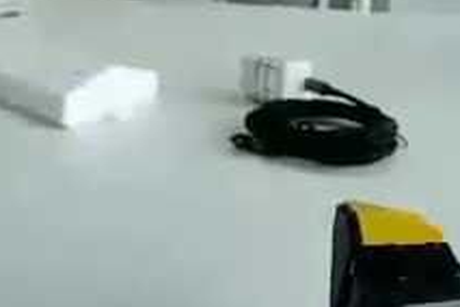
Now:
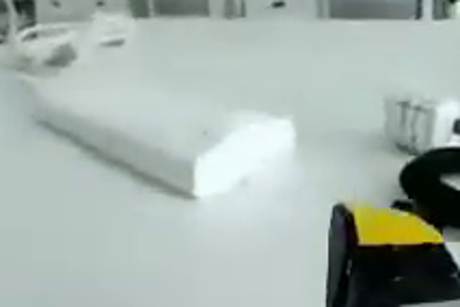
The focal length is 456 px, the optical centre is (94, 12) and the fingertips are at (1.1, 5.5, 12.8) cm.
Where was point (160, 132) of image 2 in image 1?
[39, 76]
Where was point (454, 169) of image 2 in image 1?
[295, 114]
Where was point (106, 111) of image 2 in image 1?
out of view
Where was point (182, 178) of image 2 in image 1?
[53, 110]
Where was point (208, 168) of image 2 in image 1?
[76, 102]
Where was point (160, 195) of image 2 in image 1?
[37, 127]
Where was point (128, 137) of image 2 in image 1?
[11, 79]
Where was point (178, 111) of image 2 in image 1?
[56, 61]
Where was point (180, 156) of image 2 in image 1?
[52, 92]
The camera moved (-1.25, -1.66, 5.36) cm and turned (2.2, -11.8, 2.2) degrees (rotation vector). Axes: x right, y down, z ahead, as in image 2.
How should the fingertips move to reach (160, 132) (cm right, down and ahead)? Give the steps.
In image 1: (39, 76)
Lens distortion: too large to triangulate
Estimated depth ≈ 29.1 cm
Right of the camera ≈ 4.4 cm
Down from the camera ≈ 7.9 cm
From the fingertips = (right, down, depth) - fingertips = (4.4, 7.9, 29.1) - (1.1, 5.5, 12.8) = (3.3, 2.4, 16.3) cm
Between the fingers? no
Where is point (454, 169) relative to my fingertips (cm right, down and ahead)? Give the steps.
In image 1: (295, 114)
Lens distortion: too large to triangulate
Estimated depth ≈ 18.8 cm
Right of the camera ≈ 20.6 cm
Down from the camera ≈ 9.0 cm
From the fingertips = (right, down, depth) - fingertips = (20.6, 9.0, 18.8) - (1.1, 5.5, 12.8) = (19.5, 3.5, 6.0) cm
Between the fingers? no
